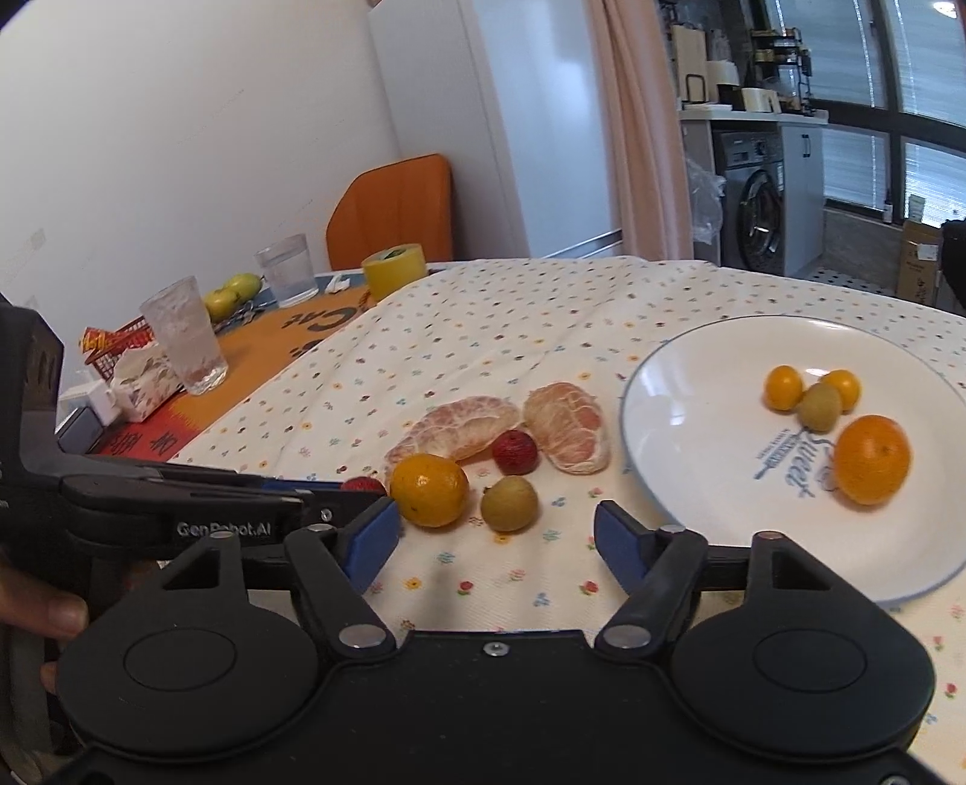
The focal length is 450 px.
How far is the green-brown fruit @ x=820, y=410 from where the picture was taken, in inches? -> 7.8 in.
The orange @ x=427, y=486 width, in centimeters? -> 3.8 cm.
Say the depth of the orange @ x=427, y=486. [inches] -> 8.1 in.
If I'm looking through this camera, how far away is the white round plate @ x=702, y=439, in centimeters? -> 22.3 cm.
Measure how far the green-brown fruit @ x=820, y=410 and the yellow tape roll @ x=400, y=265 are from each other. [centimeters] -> 47.5 cm.
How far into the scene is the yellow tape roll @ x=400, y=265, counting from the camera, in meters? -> 0.530 m.
